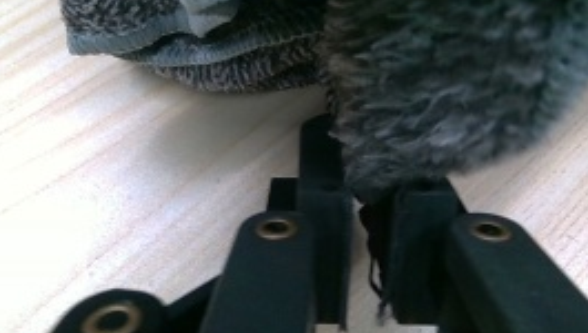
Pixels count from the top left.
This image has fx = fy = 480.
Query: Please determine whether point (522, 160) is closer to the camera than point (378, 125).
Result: No
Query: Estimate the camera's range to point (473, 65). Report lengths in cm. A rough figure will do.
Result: 7 centimetres
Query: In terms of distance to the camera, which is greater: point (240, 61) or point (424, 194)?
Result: Point (240, 61)
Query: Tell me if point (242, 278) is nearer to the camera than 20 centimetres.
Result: Yes
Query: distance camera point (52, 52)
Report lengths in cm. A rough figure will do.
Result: 14 centimetres
